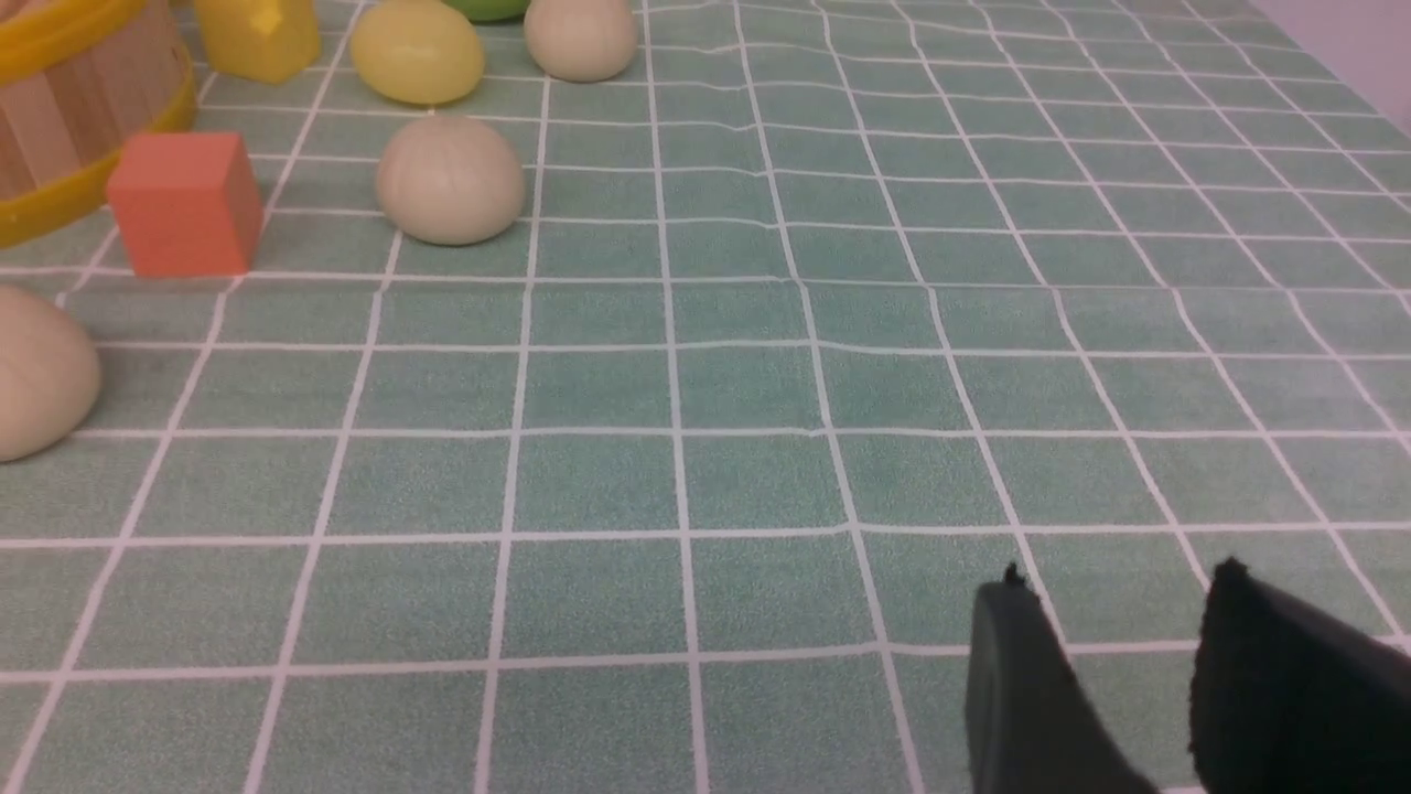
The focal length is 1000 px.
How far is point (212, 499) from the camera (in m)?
0.27
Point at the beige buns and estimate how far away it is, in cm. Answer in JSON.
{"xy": [34, 371], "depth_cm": 26.3}
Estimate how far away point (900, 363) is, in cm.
34.1
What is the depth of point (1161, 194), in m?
0.45
